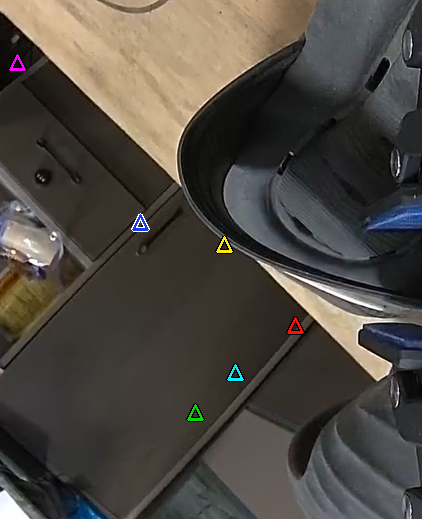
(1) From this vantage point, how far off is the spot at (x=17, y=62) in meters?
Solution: 1.167 m
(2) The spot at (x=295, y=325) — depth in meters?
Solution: 1.167 m
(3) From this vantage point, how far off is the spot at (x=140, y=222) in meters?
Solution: 1.080 m
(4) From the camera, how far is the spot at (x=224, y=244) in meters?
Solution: 1.121 m
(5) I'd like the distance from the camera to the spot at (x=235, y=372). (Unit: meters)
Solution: 1.117 m
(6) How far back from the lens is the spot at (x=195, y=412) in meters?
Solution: 1.088 m
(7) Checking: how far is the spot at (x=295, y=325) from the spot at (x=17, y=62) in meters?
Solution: 0.894 m
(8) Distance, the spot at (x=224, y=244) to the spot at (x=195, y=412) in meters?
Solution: 0.355 m
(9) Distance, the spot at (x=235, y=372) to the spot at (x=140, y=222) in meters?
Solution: 0.370 m
